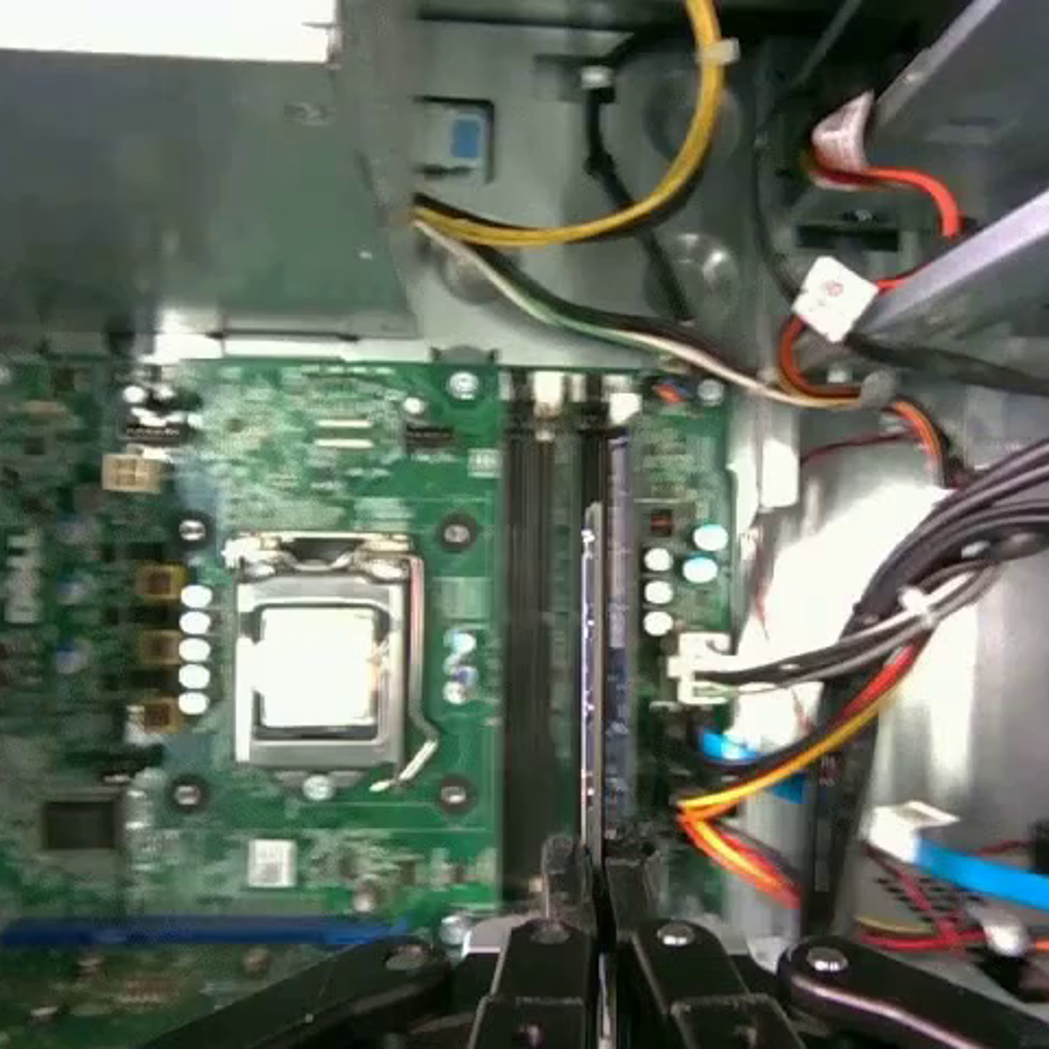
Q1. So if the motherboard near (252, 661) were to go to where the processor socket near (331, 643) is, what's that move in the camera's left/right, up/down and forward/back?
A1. right 0.022 meters, up 0.005 meters and forward 0.002 meters

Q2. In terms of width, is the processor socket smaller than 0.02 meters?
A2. no

